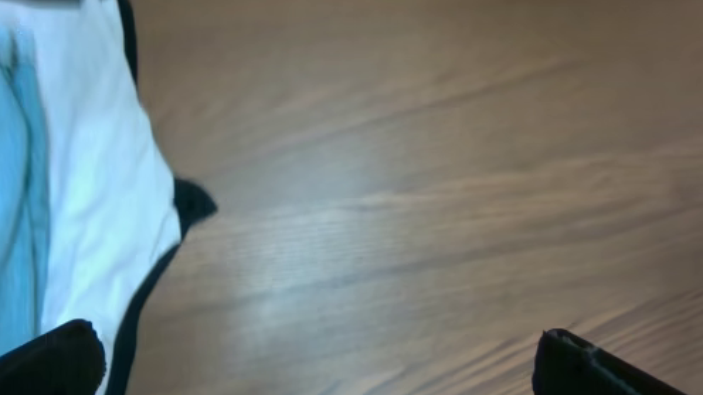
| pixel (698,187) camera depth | 55.7 centimeters |
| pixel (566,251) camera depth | 49.7 centimeters |
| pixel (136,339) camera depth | 38.1 centimeters |
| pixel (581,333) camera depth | 47.9 centimeters |
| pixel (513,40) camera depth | 54.5 centimeters |
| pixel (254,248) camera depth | 42.2 centimeters |
